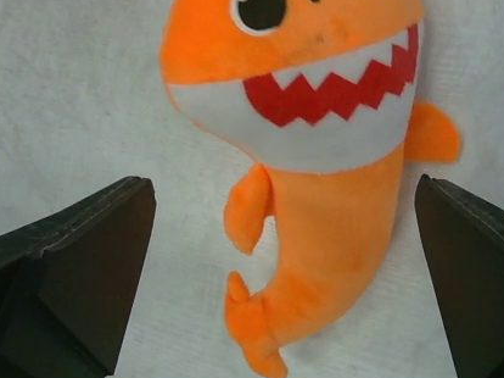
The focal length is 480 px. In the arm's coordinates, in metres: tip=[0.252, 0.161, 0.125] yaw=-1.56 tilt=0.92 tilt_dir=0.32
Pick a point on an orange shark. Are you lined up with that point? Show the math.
Orange shark: at (294, 32)
Spot straight below the gripper: (332, 163)
Offset right in the image ≈ -0.010 m
Offset up in the image ≈ 0.054 m
Image right, in the arm's axes = (cos(yaw), sin(yaw)) = (cos(-1.56), sin(-1.56)) = (0.011, -1.000)
Image up, in the arm's axes = (-sin(yaw), cos(yaw)) = (1.000, 0.011)
Move = offset right * image right + offset up * image up = -0.010 * (0.011, -1.000) + 0.054 * (1.000, 0.011) = (0.054, 0.011) m
Goal = tip + move = (0.252, 0.161) + (0.054, 0.011) = (0.306, 0.172) m
Distance to move = sqrt(0.054^2 + 0.011^2) = 0.055 m
Lined up (within 0.02 m)? 0.055 >= 0.02, so no
